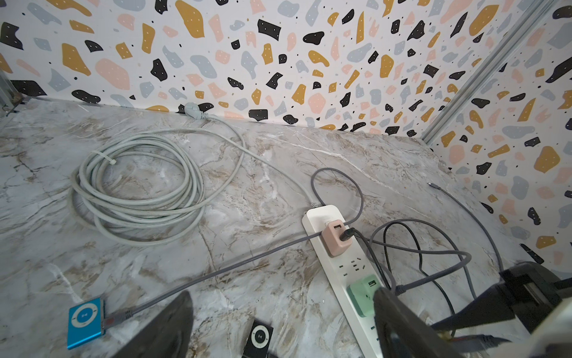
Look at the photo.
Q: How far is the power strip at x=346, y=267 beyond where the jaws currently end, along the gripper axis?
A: Around 17.2 cm
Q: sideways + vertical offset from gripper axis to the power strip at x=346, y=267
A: Right by 10.4 cm, then down by 16.8 cm
